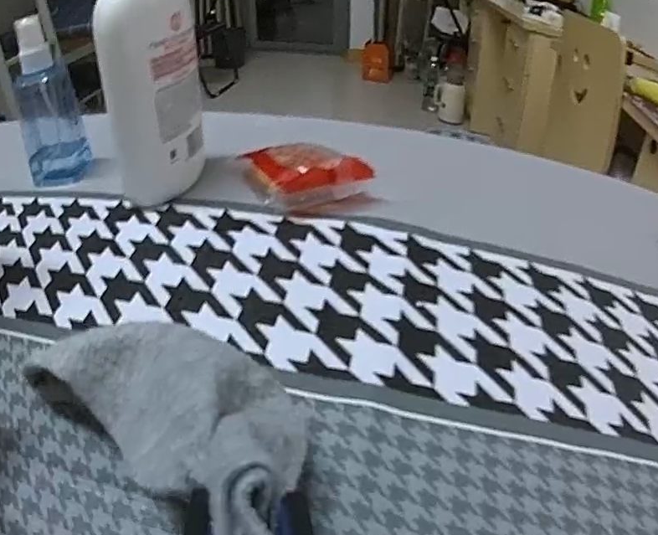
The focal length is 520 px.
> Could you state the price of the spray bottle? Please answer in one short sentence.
The price of the spray bottle cannot be determined from the photo.
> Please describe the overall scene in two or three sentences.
A grey cloth item is held by a gripper above a table covered partly by a patterned mat. Two bottles and a small packaged item stand towards the far side of the table. Beyond it is a room with wooden furniture and various items on the floor.
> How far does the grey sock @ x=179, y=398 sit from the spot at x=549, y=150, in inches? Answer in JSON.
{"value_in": 47.1}
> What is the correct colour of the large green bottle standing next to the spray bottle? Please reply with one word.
White.
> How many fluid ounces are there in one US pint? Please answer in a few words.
16 US fluid ounces.
